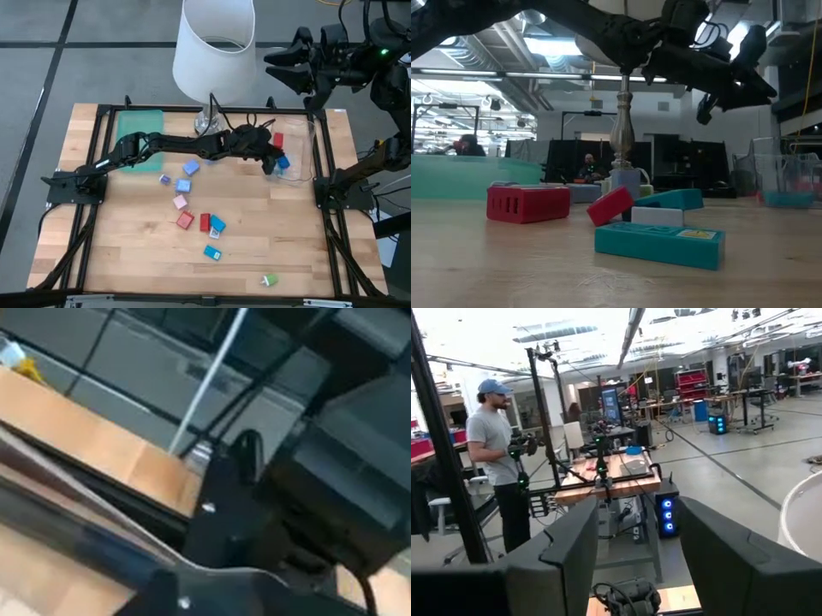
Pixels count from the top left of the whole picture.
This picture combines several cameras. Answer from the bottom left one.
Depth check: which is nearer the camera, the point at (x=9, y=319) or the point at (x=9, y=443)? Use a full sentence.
Of the point at (x=9, y=319) and the point at (x=9, y=443), the lower depth value goes to the point at (x=9, y=443).

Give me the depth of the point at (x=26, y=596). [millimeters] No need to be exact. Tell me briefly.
The point at (x=26, y=596) sits 304 millimetres from the camera.

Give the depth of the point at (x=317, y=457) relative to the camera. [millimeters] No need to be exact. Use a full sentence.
From the viewpoint of this photo, the point at (x=317, y=457) is 293 millimetres away.

